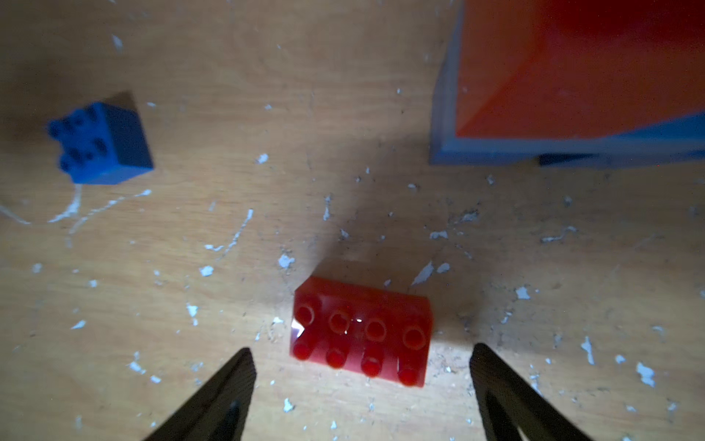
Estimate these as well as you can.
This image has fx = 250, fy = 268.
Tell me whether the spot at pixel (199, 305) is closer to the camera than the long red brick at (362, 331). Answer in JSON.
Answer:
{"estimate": false}
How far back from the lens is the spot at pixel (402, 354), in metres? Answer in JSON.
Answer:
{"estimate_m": 0.107}
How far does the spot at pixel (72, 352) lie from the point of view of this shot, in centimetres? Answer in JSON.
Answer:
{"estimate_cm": 16.5}
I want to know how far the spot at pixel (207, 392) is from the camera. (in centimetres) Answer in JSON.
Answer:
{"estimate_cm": 7.2}
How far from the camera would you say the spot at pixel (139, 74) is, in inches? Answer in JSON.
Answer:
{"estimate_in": 5.5}
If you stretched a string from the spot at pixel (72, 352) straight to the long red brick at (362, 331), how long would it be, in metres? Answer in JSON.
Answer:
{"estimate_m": 0.204}
